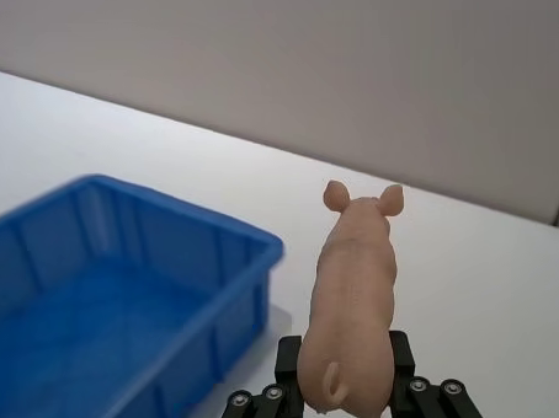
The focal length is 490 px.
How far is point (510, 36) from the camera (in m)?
0.44
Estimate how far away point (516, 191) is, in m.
0.51
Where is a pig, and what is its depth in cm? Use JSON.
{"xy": [346, 358], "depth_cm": 15.0}
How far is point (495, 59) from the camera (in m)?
0.46
